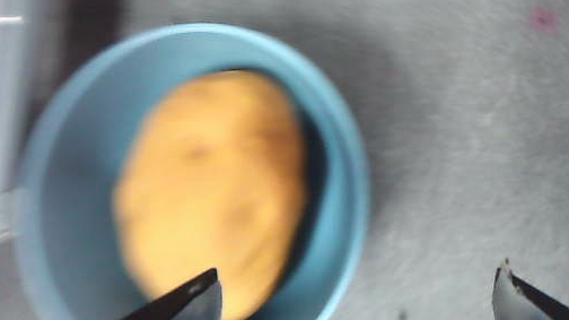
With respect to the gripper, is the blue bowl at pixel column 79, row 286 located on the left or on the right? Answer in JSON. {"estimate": "left"}
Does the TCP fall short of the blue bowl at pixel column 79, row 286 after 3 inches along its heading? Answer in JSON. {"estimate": false}
